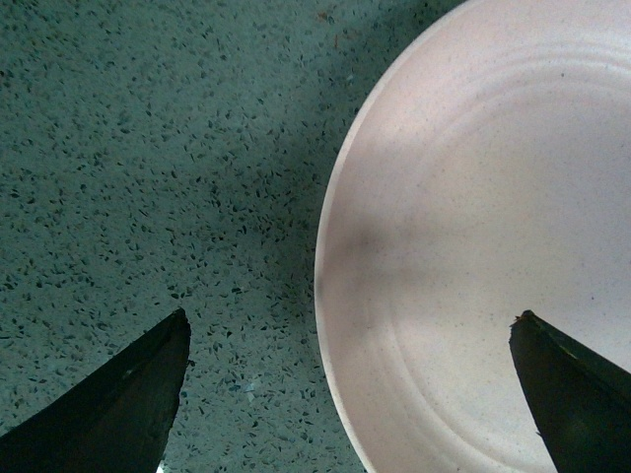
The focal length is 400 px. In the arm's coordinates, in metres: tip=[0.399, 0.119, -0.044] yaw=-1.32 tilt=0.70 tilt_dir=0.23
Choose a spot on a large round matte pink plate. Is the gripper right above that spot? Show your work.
Large round matte pink plate: pixel (478, 201)
Where the gripper would land: (338, 322)
Error right in the picture ≈ 0.057 m
Error up in the picture ≈ 0.047 m
Picture right, in the arm's axes = (cos(yaw), sin(yaw)) = (cos(-1.32), sin(-1.32)) = (0.248, -0.969)
Picture up, in the arm's axes = (-sin(yaw), cos(yaw)) = (0.969, 0.248)
Move = error right × picture right + error up × picture up = 0.057 × (0.248, -0.969) + 0.047 × (0.969, 0.248) = (0.060, -0.044) m
New position = tip + move = (0.399, 0.119) + (0.060, -0.044) = (0.459, 0.075) m
Length of the move = √(0.060² + (-0.044)²) = 0.074 m
Lined up (within 0.02 m)? 0.074 ≥ 0.02, so no
